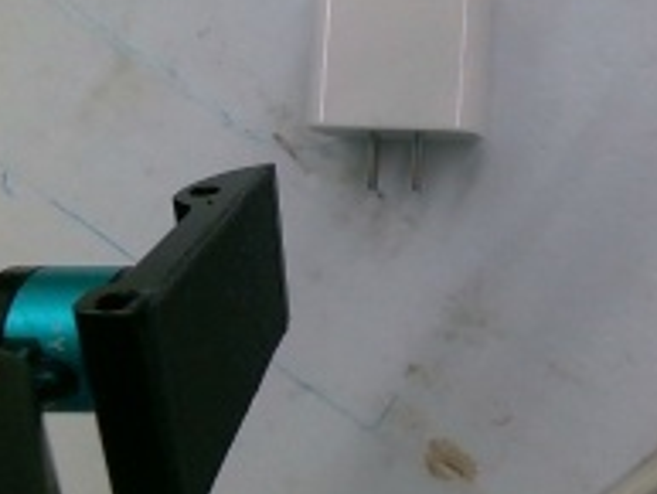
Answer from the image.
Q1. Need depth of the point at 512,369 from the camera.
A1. 209 mm.

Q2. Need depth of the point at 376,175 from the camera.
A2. 220 mm.

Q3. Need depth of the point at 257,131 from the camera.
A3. 233 mm.

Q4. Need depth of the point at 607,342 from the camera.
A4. 200 mm.

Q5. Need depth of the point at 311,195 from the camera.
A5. 227 mm.

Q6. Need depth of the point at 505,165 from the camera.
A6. 208 mm.

